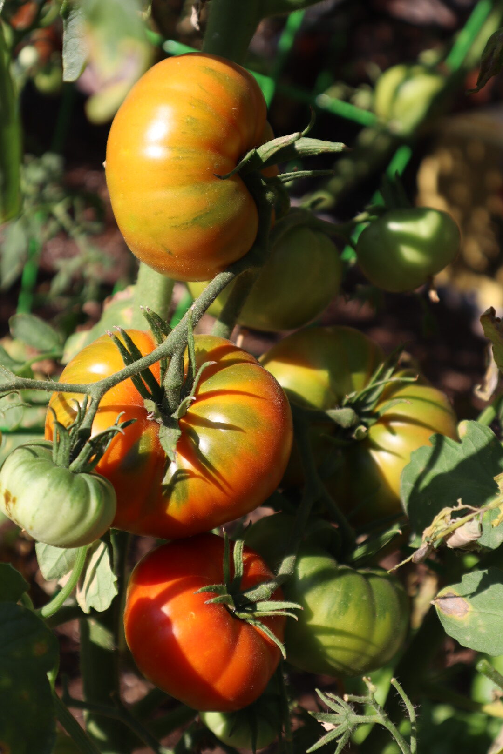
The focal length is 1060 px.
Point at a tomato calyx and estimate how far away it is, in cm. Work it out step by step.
Location: (170, 383)
Endpoints: (149, 309), (173, 460)
Span in the image = √((173 − 149)² + (460 − 309)²) = 153 px
Actual span ≈ 5.5 cm
Distance = focal length × actual span / span in the image = 1060 × 5.5 / 153 = 38.1 cm
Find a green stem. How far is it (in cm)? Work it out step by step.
Location: (234, 304)
Endpoints: (218, 336), (253, 269)
Span in the image = √((253 − 218)² + (336 − 269)²) = 76 px
Actual span ≈ 3.2 cm
Distance = focal length × actual span / span in the image = 1060 × 3.2 / 76 = 44.6 cm
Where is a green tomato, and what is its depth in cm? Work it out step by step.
Location: (387, 420)
Endpoints: (304, 330), (400, 511)
Span in the image = √((400 − 304)² + (511 − 330)²) = 205 px
Actual span ≈ 9.6 cm
Distance = focal length × actual span / span in the image = 1060 × 9.6 / 205 = 49.6 cm
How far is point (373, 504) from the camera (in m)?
0.493
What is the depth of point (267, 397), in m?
0.395
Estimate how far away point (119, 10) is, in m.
0.214
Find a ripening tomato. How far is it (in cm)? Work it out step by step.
Location: (207, 441)
Endpoints: (48, 412), (286, 461)
Span in the image = √((286 − 48)² + (461 − 412)²) = 243 px
Actual span ≈ 8.9 cm
Distance = focal length × actual span / span in the image = 1060 × 8.9 / 243 = 38.8 cm
